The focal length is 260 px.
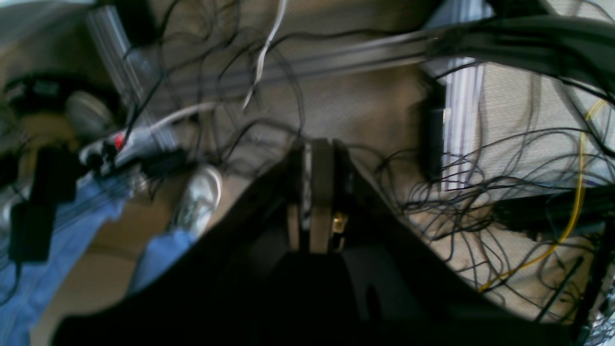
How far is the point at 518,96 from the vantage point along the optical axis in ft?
1.984

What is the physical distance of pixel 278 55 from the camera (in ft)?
1.905

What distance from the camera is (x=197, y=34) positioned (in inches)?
21.78

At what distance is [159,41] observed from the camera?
21.18 inches

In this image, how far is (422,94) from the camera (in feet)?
2.009

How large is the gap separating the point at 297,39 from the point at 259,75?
0.116 metres

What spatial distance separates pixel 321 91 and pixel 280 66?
114 mm

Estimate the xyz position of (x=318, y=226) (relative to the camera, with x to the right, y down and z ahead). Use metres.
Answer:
(0.002, 0.018, 0.094)

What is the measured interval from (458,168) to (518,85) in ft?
0.750

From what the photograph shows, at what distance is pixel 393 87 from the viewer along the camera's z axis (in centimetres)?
61.7

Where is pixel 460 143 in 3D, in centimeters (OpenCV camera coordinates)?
(37.0, -8.0, 65.4)

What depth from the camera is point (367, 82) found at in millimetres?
620

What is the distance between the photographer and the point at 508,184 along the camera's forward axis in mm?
693

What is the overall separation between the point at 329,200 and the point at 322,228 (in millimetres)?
11

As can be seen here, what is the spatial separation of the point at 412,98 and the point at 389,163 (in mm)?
172

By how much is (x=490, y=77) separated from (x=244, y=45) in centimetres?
56.3

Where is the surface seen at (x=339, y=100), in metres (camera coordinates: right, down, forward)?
(0.066, -0.186, 0.647)

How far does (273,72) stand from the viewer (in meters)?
0.593
